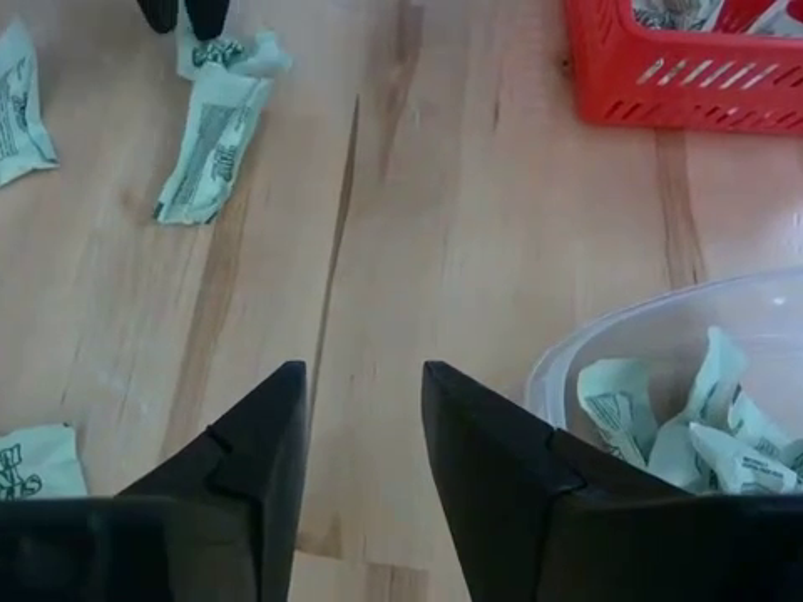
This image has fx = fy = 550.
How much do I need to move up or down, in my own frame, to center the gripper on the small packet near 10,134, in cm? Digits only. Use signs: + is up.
4.2
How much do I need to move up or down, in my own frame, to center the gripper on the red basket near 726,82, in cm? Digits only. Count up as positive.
5.9
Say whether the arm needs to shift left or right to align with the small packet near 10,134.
left
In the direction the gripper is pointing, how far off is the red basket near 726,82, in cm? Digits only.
9.9
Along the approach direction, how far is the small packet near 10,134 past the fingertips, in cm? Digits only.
11.5
